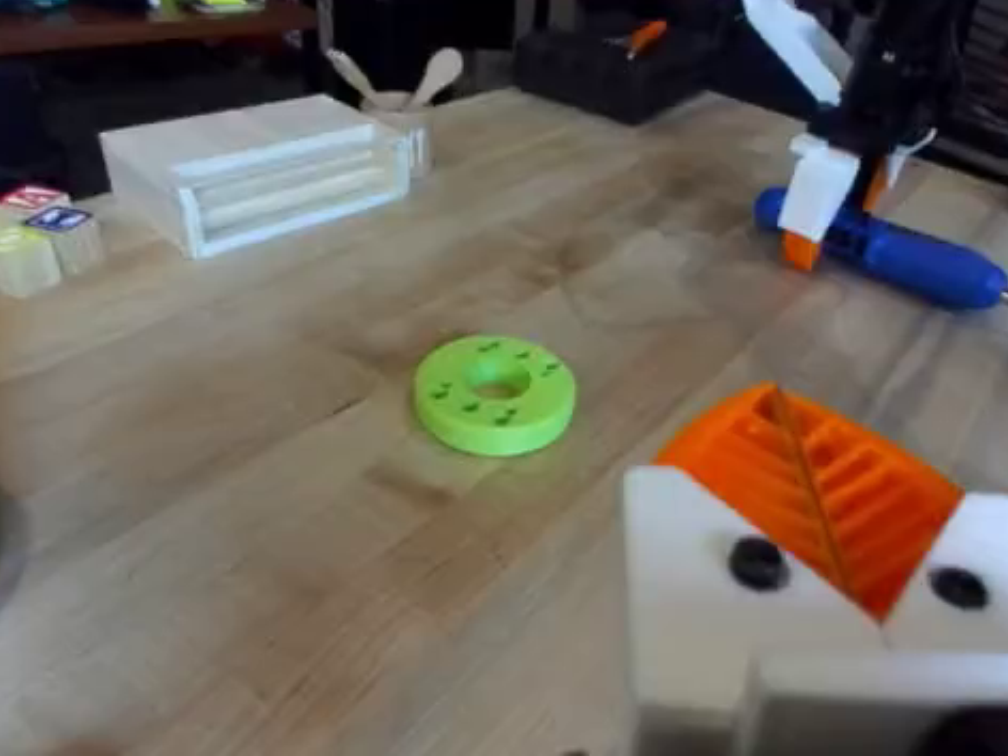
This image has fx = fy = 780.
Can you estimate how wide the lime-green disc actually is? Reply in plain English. In reality, the lime-green disc is 8.6 cm wide.
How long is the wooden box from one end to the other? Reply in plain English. A ruler laid along the wooden box would read about 21.1 cm.
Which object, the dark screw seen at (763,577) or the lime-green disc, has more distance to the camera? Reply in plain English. Depth comparison of the dark screw seen at (763,577) and the lime-green disc: the farther is the lime-green disc.
